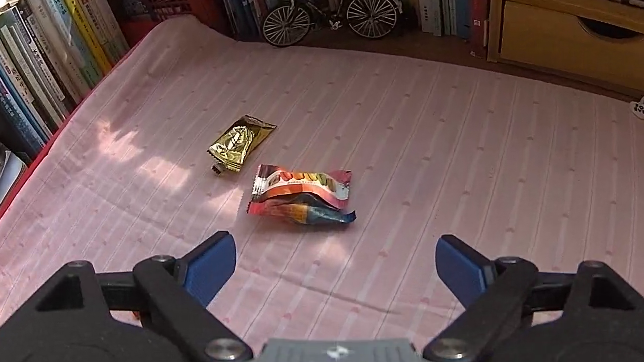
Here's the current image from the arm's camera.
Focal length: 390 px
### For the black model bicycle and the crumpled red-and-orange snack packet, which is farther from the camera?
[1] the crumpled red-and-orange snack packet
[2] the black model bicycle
[2]

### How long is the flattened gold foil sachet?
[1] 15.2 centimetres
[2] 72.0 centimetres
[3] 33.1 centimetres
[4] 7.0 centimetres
[4]

